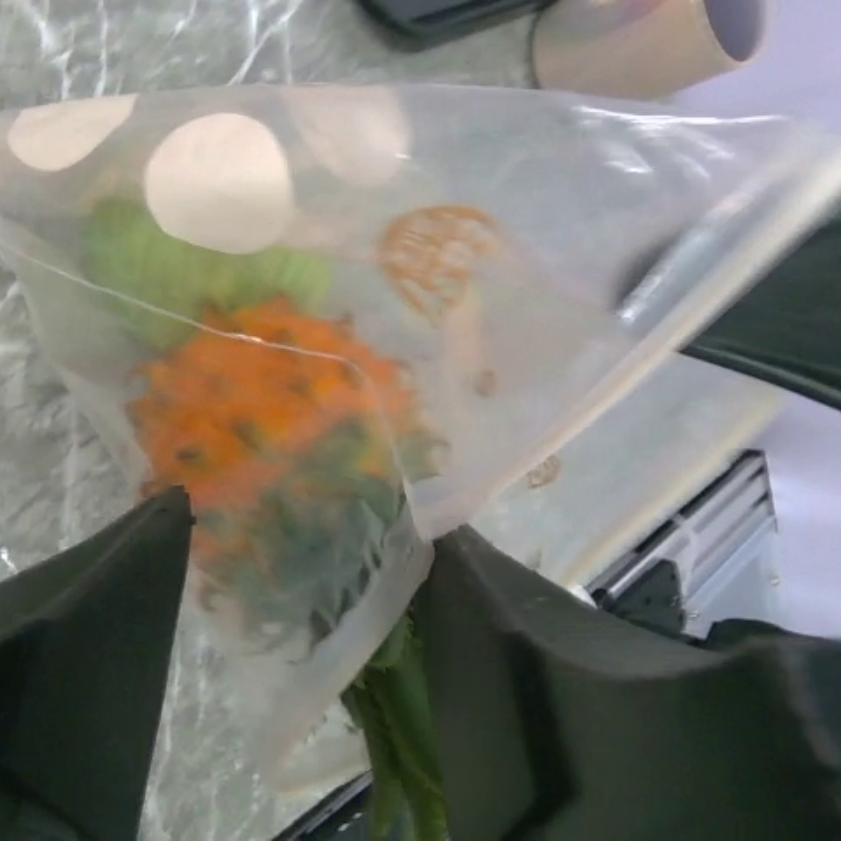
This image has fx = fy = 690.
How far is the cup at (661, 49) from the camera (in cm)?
40.9
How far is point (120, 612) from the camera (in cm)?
10.1
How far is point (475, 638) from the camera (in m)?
0.087
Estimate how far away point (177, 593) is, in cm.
13.8
